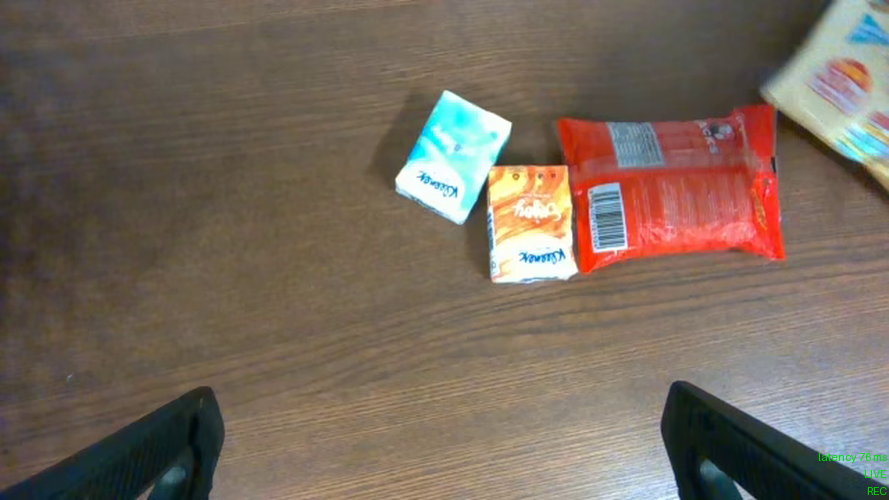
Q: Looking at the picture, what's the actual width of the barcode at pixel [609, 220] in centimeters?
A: Approx. 2.2 centimeters
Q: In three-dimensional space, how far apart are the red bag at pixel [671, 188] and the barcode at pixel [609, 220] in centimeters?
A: Approx. 4.8 centimeters
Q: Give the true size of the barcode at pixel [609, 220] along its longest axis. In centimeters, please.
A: Approx. 4.2 centimeters
